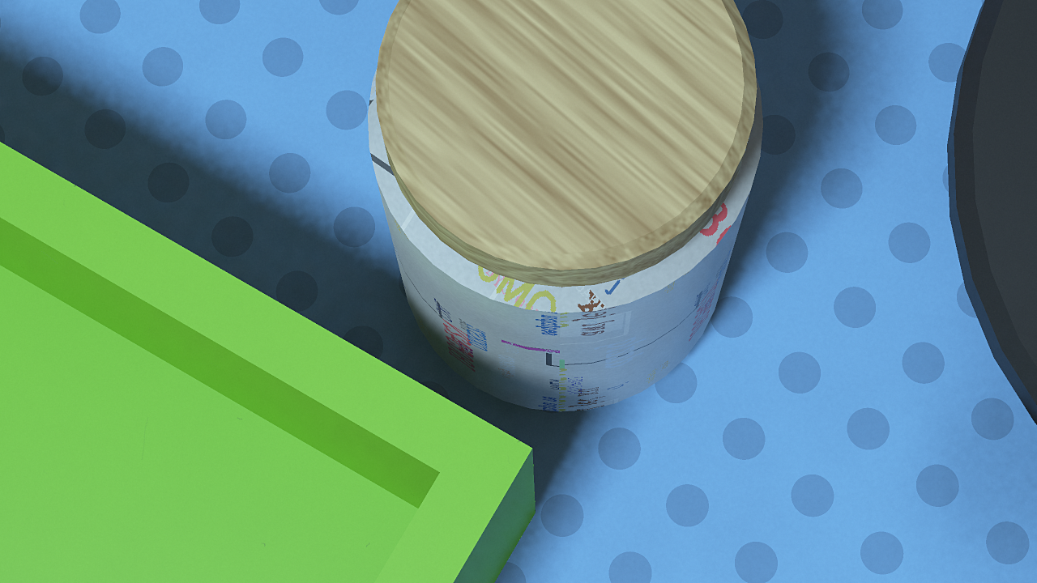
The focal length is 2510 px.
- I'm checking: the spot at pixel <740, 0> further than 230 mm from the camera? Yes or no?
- Yes
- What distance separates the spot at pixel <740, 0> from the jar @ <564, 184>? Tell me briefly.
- That's roughly 134 mm.
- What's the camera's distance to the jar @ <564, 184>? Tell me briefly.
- Looks like 359 mm.
